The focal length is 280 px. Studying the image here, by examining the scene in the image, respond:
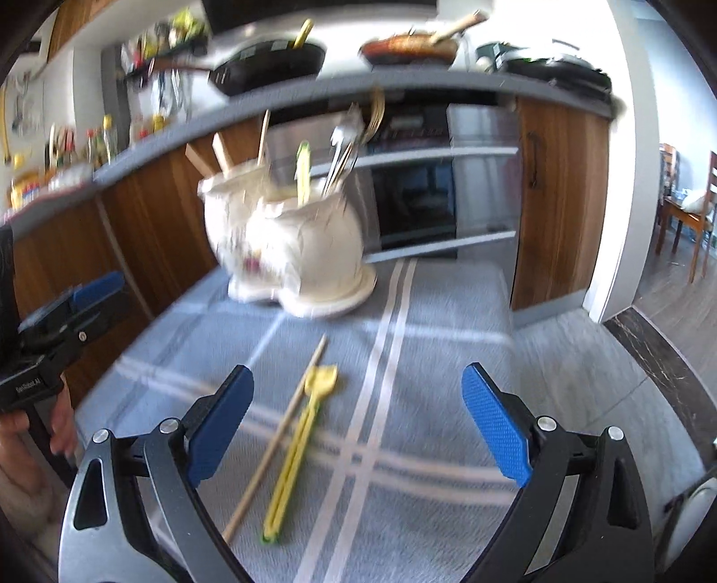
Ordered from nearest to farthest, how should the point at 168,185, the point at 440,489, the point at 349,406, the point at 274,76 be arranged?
the point at 440,489 → the point at 349,406 → the point at 168,185 → the point at 274,76

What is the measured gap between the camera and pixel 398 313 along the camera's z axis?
259 millimetres

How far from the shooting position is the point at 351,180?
0.541 metres

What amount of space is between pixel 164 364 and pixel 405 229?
545 mm

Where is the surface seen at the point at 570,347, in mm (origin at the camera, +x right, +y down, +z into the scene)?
(744, 185, 728)

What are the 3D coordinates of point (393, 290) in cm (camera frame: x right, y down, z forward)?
(4.0, -0.4, 28.8)

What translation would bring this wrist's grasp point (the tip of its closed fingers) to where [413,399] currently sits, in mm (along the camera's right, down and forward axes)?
(39, 36, 48)

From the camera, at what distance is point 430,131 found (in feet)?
1.641

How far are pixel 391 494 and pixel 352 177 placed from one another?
1.791ft

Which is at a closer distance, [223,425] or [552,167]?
[223,425]

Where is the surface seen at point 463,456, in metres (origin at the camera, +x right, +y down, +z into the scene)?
(0.064, 0.096, 0.134)

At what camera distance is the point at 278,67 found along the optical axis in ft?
1.701

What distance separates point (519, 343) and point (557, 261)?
306 mm

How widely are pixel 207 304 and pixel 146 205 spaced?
1.308ft

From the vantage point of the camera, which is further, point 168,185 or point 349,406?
point 168,185

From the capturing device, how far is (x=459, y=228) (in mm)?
629

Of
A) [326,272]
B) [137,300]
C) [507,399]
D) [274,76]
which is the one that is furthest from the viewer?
[137,300]

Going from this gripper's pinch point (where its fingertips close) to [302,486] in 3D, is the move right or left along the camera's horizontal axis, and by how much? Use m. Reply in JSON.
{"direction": "left", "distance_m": 0.033}

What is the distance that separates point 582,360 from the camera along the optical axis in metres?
0.669

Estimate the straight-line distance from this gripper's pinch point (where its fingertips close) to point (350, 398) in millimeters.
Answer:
71

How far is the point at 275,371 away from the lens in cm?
22.2

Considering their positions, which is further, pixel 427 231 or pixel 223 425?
pixel 427 231

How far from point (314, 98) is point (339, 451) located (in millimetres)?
548

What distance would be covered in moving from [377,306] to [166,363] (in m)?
0.244

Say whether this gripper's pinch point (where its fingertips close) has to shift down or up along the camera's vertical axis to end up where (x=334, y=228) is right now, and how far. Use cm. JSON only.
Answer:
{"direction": "up", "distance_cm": 9.0}

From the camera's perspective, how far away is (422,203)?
587mm

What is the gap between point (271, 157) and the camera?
495 mm
